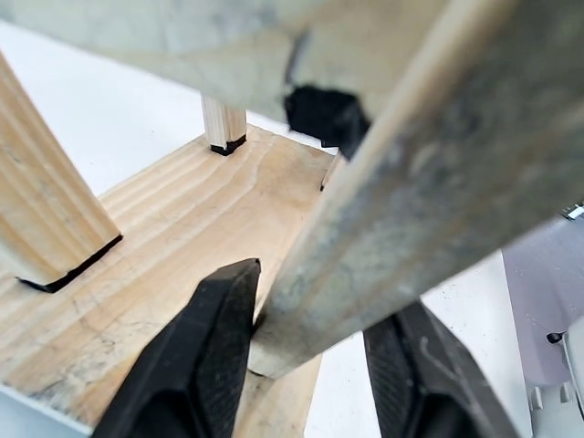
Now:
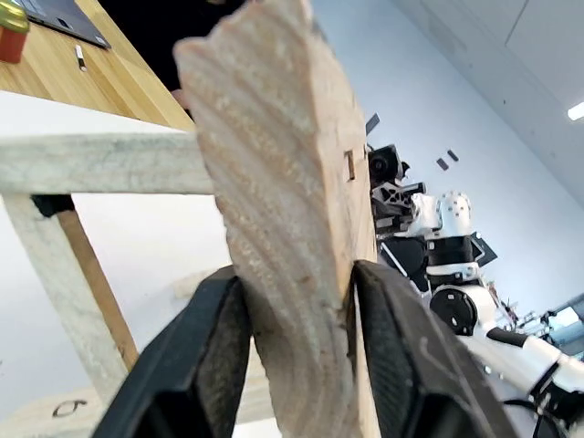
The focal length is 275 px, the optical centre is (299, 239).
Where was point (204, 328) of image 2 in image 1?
on the gripper
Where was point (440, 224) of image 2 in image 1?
out of view
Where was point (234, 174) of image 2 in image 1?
moved
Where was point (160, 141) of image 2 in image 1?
moved
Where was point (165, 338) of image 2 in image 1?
on the gripper
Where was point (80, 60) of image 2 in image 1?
out of view
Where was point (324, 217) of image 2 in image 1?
moved
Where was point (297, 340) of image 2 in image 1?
moved
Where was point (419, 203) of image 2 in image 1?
out of view
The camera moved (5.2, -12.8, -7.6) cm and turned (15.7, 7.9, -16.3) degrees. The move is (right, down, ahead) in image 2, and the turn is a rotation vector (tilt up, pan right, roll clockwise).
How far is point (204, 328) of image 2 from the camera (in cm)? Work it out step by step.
Same point in image 1: it moves with the camera, so can't triangulate
Estimated depth ≈ 6.2 cm
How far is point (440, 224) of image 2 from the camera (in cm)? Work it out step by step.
Same point in image 1: out of view, so can't triangulate
Estimated depth ≈ 39.3 cm
